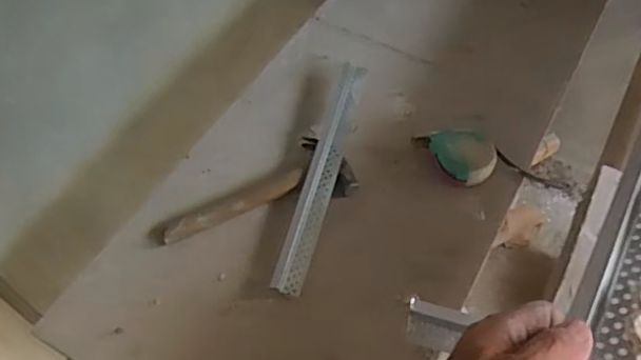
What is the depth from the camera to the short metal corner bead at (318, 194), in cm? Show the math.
Edge pixels: (358, 67), (283, 293)
True size across the line of sight ≈ 31.4 cm
Size in pixels = sqrt((358 - 283)^2 + (293 - 67)^2) = 238 px
Focal length ≈ 600 px
Depth = focal length * true size / size in pixels = 600 * 31.4 / 238 = 79.2 cm
